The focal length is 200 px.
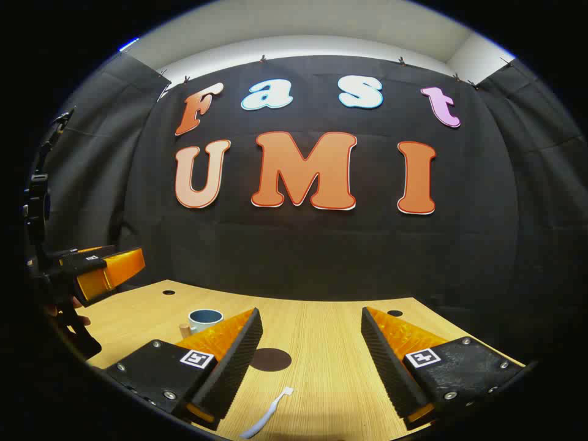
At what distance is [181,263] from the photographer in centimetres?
71.6

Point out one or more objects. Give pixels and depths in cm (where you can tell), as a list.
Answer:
- toothbrush [267,415]
- coaster [270,360]: 28.5 cm

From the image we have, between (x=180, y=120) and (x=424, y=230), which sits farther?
(x=180, y=120)

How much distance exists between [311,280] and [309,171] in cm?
40.2

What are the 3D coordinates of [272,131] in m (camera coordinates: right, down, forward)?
(-0.080, -0.346, 0.613)

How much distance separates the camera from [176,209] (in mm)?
710

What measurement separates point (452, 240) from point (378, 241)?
0.946ft

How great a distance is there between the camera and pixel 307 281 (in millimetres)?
627

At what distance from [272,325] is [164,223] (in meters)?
0.64

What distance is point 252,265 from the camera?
2.179 ft

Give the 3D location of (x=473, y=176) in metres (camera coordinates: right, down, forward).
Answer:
(0.648, -0.192, 0.474)

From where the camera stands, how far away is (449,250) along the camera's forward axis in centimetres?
51.5

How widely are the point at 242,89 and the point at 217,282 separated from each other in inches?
35.98

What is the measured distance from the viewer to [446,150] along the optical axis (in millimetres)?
493

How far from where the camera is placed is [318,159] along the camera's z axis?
0.58m

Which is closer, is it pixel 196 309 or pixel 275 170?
pixel 196 309

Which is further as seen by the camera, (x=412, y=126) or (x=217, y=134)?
(x=217, y=134)

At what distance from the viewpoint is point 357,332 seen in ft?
1.30
